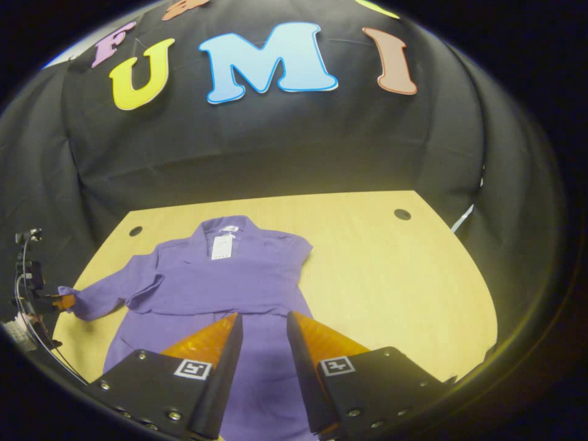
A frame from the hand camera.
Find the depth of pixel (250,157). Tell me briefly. From where the picture was taken, pixel (250,157) is about 55.6 cm away.
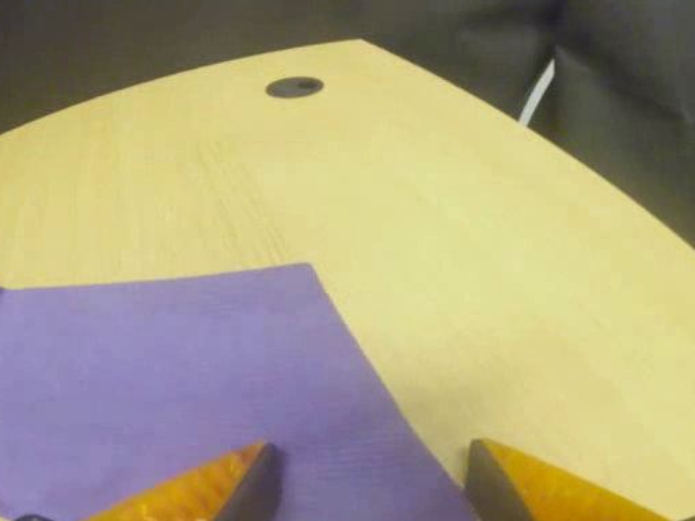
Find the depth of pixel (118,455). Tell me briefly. From where the picture was taken, pixel (118,455) is about 13.8 cm away.
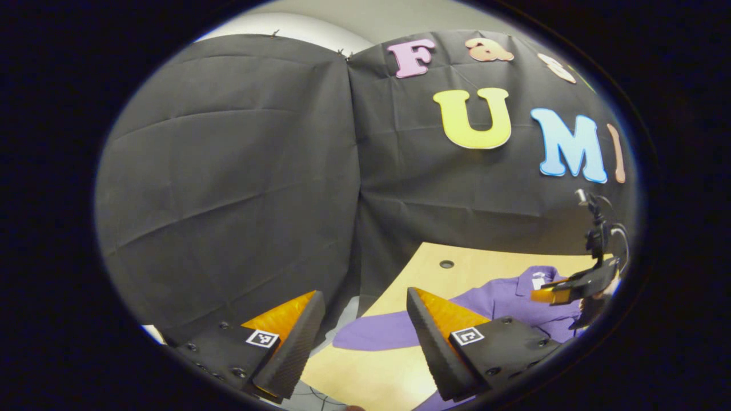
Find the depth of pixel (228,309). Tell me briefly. From where the picture was taken, pixel (228,309) is about 51.0 cm away.
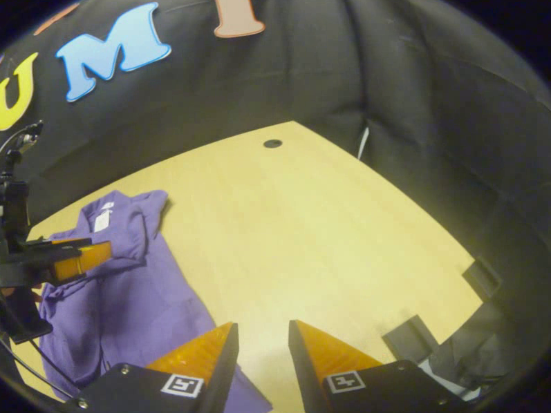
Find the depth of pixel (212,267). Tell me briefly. From where the picture was taken, pixel (212,267) is about 32.5 cm away.
